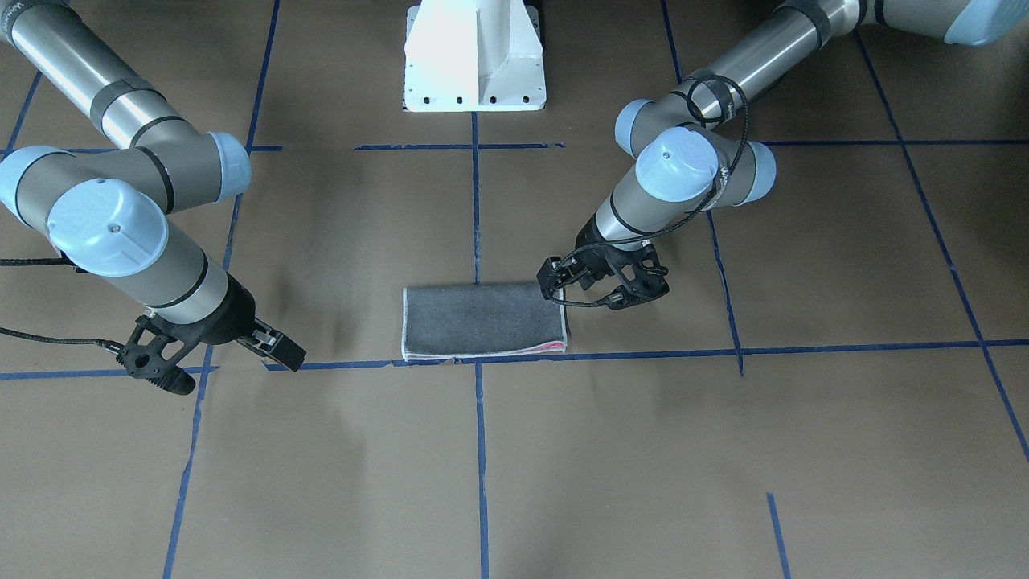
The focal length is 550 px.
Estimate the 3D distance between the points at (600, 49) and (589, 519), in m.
0.879
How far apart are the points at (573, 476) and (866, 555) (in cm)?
40.5
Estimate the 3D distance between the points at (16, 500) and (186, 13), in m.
0.900
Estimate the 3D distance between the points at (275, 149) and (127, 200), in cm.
55.4
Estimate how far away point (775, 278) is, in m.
0.914
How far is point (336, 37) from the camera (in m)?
1.085
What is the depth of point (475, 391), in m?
0.813
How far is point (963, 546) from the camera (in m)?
0.756
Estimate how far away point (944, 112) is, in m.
1.082
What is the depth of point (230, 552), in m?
0.716
